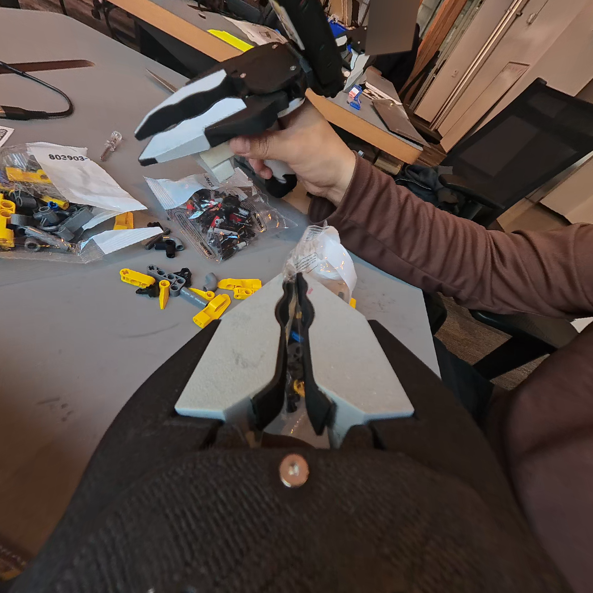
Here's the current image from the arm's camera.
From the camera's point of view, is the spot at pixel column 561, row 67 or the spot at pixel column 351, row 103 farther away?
the spot at pixel column 561, row 67

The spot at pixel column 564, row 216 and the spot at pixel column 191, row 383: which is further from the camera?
the spot at pixel column 564, row 216

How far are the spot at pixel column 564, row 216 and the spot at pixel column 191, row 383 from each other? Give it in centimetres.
about 745.0 cm

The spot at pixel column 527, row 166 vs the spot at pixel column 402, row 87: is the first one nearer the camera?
yes

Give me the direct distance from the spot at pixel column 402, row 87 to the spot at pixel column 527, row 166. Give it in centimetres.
about 224.8 cm

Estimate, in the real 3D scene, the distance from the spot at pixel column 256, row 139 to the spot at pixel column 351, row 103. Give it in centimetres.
about 44.2 cm

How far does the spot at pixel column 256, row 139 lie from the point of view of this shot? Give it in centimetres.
about 23.2 cm

